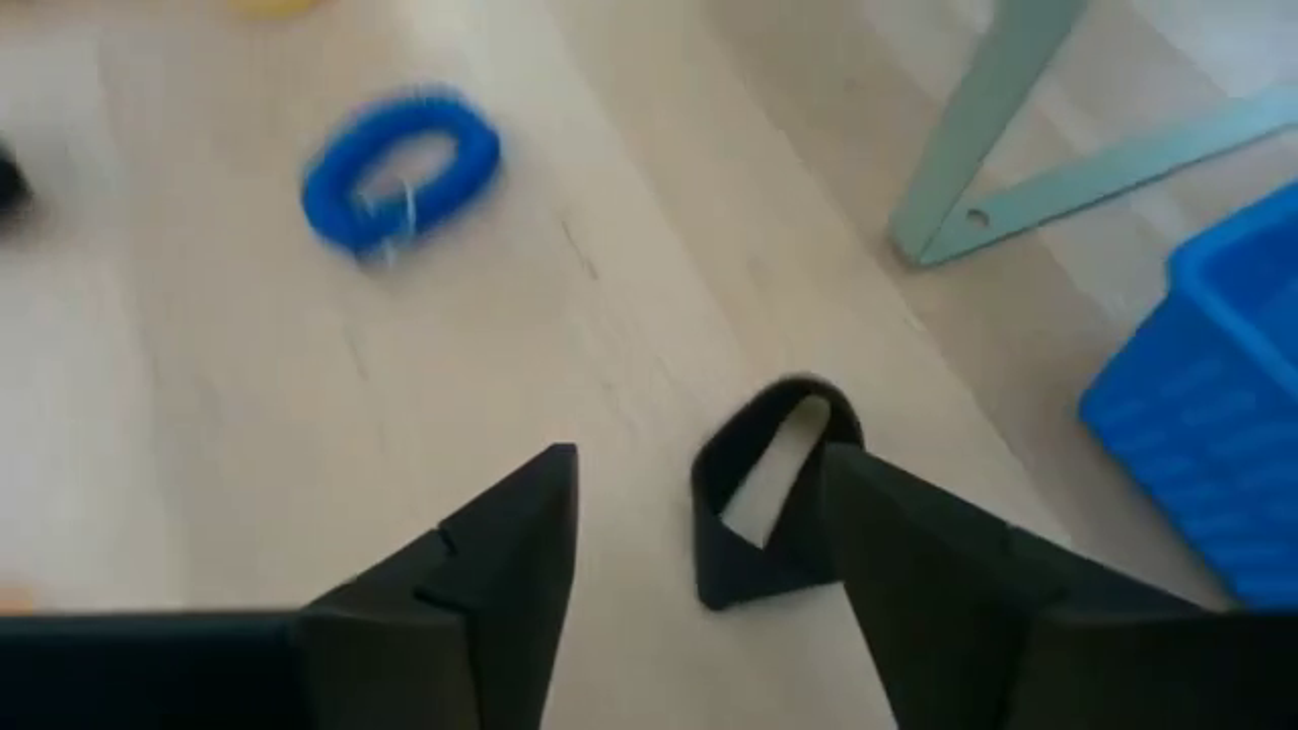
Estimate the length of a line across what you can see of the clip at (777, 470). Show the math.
Actual size ≈ 4.9 cm
Opposite edges: (777, 384), (777, 593)
Apparent size = 593 - 384 = 209 px
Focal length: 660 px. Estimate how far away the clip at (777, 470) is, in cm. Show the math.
Depth = focal length × actual size / apparent size = 660 × 4.9 / 209 = 15.5 cm
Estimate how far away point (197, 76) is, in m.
0.202
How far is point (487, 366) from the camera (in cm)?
16.4
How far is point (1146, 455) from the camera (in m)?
0.143
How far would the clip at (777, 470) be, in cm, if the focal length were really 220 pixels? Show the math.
Depth = focal length × actual size / apparent size = 220 × 4.9 / 209 = 5.2 cm
